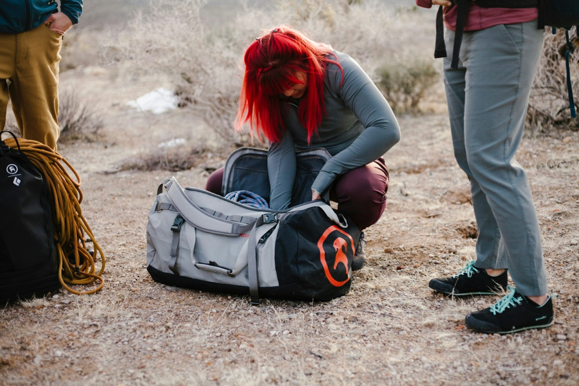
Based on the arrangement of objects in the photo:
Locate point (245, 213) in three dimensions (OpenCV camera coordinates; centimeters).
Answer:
(-19, 9, 205)

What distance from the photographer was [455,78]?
177 cm

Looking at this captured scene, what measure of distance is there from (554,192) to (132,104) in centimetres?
573

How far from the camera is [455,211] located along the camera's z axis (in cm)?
318

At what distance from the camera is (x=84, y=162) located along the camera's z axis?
5.22m

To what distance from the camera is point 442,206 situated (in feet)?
11.1

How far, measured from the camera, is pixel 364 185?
2.11m

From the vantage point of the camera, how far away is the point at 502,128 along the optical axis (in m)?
1.57

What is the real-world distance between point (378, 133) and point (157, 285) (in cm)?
124

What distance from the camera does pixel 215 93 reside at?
5.14 m

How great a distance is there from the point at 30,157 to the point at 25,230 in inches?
13.4

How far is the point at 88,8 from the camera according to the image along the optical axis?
22.5 metres

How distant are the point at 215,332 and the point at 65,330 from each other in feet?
1.94

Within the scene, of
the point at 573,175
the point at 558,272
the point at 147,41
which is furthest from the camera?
the point at 147,41

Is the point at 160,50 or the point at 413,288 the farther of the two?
the point at 160,50

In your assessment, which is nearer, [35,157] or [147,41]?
[35,157]

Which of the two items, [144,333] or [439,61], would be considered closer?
[144,333]

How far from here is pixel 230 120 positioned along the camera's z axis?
5371 mm

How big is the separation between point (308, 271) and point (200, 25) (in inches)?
163

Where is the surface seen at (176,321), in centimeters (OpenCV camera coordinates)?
(-45, 52, 191)

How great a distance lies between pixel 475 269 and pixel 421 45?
9837 millimetres

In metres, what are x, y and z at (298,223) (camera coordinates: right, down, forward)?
(0.03, 0.12, 1.90)

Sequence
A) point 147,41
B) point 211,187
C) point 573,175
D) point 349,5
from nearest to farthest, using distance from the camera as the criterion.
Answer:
point 211,187 < point 573,175 < point 147,41 < point 349,5
